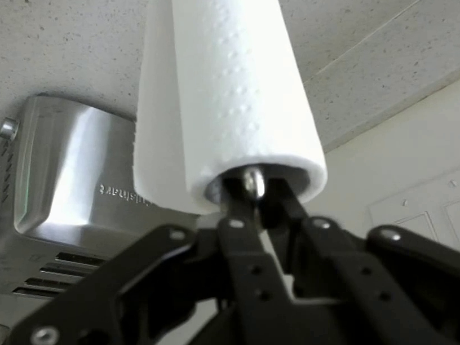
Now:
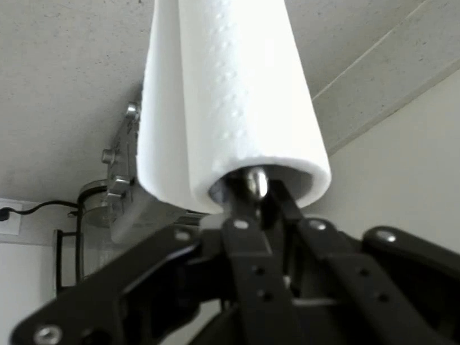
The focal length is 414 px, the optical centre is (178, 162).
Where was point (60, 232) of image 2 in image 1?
out of view
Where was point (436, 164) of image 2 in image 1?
hidden
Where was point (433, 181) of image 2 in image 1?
hidden
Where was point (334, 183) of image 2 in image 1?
hidden
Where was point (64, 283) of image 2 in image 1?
out of view
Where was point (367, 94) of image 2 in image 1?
hidden
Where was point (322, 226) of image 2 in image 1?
on the gripper
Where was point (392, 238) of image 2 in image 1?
on the gripper
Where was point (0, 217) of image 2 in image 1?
out of view
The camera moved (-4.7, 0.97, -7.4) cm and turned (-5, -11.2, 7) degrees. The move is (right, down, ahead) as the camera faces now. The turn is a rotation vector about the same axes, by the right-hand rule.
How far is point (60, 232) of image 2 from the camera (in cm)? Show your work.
Match in image 1: out of view, so can't triangulate
Estimated depth ≈ 93.8 cm
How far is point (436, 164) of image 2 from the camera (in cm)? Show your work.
Match in image 1: hidden, so can't triangulate
Estimated depth ≈ 50.8 cm
